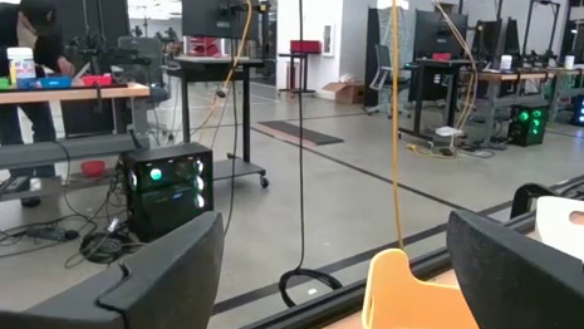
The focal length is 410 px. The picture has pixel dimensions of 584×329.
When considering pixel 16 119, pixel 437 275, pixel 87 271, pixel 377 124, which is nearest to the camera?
pixel 437 275

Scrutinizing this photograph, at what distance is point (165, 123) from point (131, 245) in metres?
1.611

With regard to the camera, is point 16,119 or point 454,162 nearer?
point 16,119

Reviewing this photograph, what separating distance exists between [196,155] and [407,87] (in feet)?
9.966

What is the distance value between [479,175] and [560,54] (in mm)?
2880

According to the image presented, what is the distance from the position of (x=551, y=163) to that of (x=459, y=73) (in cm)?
119.7

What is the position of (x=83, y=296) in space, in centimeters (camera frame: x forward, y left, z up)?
(6.3, 3.2, -2.0)

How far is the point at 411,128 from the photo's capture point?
4.368 m

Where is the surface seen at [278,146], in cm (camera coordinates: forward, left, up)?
(376.9, 12.7, 17.0)

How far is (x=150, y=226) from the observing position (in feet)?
6.439

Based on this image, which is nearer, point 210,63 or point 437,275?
point 437,275

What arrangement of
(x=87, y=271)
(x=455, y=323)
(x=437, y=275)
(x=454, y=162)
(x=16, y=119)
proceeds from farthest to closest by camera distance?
(x=454, y=162), (x=16, y=119), (x=87, y=271), (x=437, y=275), (x=455, y=323)

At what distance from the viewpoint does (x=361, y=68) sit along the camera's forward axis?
562.5 centimetres

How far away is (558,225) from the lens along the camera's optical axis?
1.563 ft

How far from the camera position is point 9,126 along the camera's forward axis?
2.251 m

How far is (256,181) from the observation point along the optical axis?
2.909m

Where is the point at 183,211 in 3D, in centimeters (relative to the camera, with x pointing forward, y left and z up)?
(207.9, 54.9, -23.8)

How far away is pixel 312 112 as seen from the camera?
16.582 ft

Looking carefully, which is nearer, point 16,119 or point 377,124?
point 16,119

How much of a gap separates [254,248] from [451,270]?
64.73 inches

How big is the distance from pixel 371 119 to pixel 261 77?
1616 mm

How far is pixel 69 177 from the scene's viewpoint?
2605 mm

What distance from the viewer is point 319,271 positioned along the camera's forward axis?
5.851 feet
